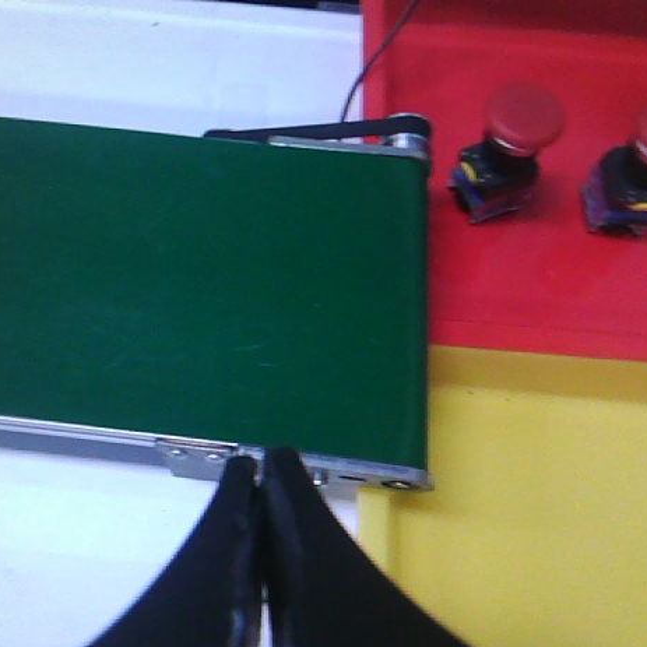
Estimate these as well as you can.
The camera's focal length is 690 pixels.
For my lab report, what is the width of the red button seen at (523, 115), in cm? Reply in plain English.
Maybe 3.5 centimetres.
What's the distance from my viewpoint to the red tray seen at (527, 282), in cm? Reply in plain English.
The camera is 37.9 centimetres from the red tray seen at (527, 282).
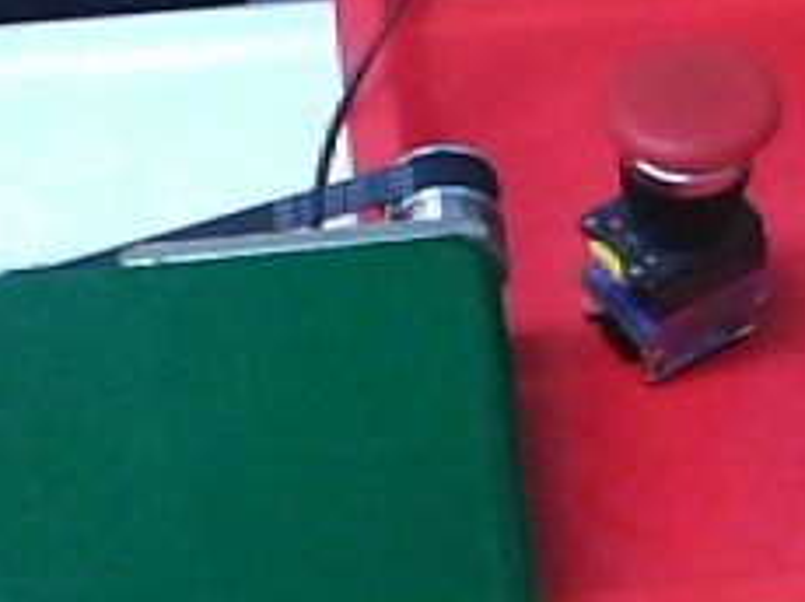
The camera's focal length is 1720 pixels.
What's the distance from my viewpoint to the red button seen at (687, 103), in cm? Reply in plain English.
The camera is 36.0 centimetres from the red button seen at (687, 103).
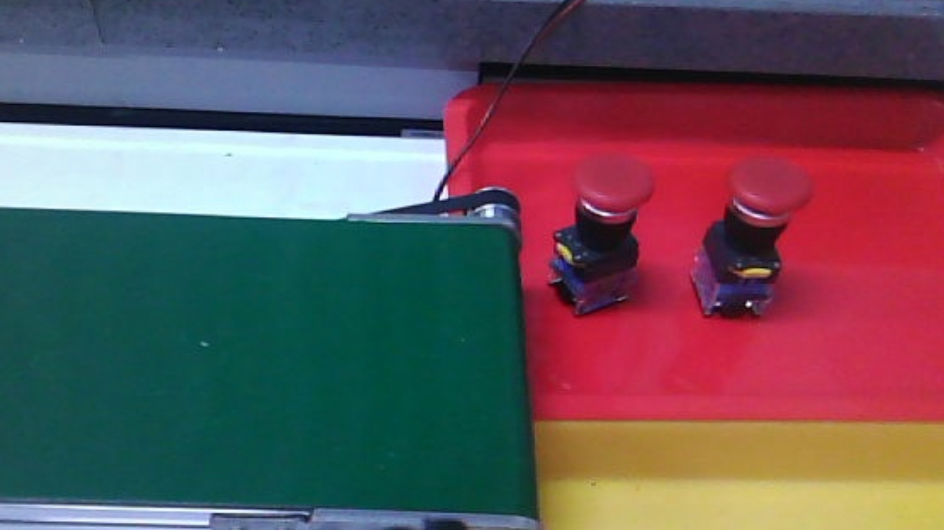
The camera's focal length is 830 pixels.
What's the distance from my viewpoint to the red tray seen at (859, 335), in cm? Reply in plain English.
The camera is 42.4 centimetres from the red tray seen at (859, 335).
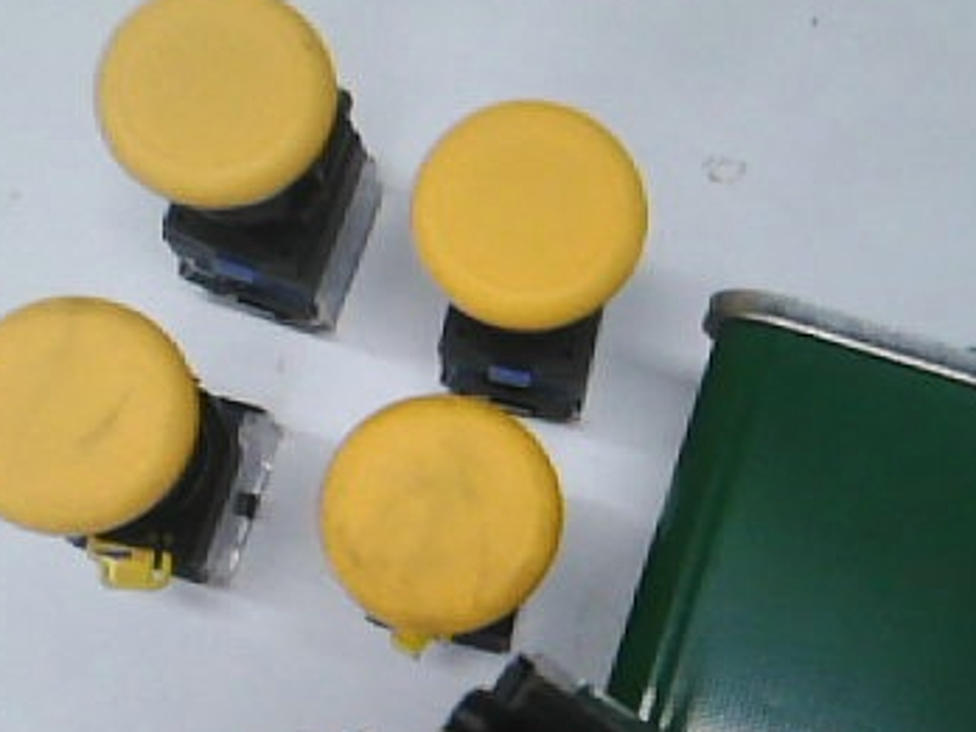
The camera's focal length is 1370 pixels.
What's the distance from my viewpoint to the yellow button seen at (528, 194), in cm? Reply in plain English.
The camera is 22.1 centimetres from the yellow button seen at (528, 194).
